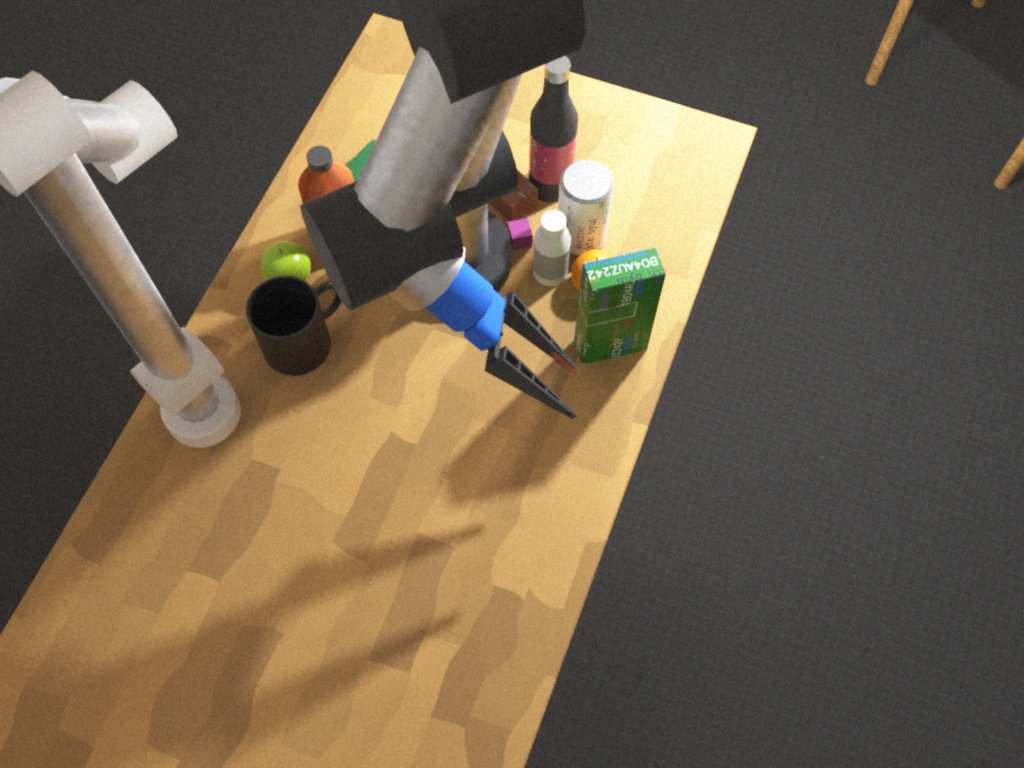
So is the mug at pixel [289, 315] further from the camera than 1.9 feet, would you say? True or false?
Answer: True.
How far from the camera would you say the box at pixel [618, 305] is? Roughly is fine. Don't use digits.
Answer: Four feet.
What's the distance to the bottle at pixel [552, 131] from the camera position? Roughly is fine. Don't use digits.
Answer: Four feet.
Give me the direct distance from the mug at pixel [289, 315] to pixel [134, 388]. Roughly is fine. Don't use digits.
Answer: Three feet.
What is the depth value of the can at pixel [586, 204]? Roughly is fine. Don't use digits.
Answer: Four feet.
Depth estimate for pixel [626, 125], please. Roughly is fine. Don't use digits.
Answer: Five feet.
